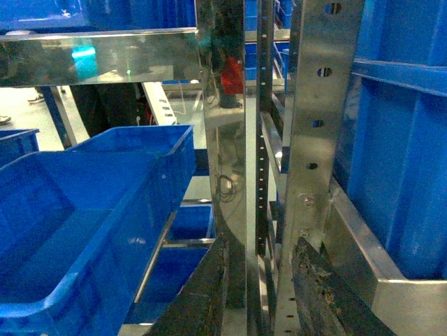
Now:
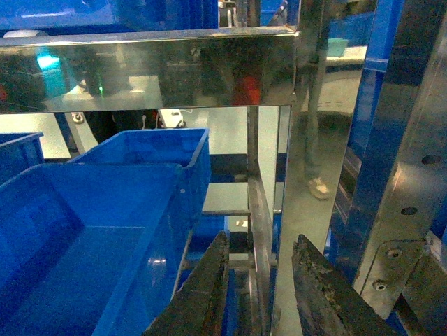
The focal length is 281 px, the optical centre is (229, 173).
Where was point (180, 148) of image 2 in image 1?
[167, 142]
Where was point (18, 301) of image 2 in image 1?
[15, 267]
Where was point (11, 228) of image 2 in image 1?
[9, 206]
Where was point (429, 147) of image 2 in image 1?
[314, 114]
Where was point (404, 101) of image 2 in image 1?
[292, 80]
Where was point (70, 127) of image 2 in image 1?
[65, 126]
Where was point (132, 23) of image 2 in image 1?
[99, 26]
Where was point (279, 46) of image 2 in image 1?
[183, 39]
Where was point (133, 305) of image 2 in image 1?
[107, 252]
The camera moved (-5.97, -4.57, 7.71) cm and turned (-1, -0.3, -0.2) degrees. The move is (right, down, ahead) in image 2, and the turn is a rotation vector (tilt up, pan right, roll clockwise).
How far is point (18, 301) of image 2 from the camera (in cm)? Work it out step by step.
Same point in image 1: (15, 267)
Lens distortion: small
Without the rotation = (15, 267) rotated by (1, 0.3, 0.2) degrees = (18, 260)
Parallax in y = 260 - 301 = -41 px
Pixels from centre = 260 - 173 = 87 px
Depth = (focal length * move down - pixels from centre * move ahead) / parallax = (281 * (-4.57) - 87 * 7.71) / (-41) = (-1284.17 - 670.77) / (-41) = -1954.94 / (-41) = 47.7 cm
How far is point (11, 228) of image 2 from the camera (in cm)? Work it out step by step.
Same point in image 1: (9, 206)
Lens distortion: small
Without the rotation = (9, 206) rotated by (1, 0.3, 0.2) degrees = (12, 200)
Parallax in y = 200 - 228 = -28 px
Pixels from centre = 200 - 173 = 27 px
Depth = (focal length * move down - pixels from centre * move ahead) / parallax = (281 * (-4.57) - 27 * 7.71) / (-28) = (-1284.17 - 208.17) / (-28) = -1492.34 / (-28) = 53.3 cm
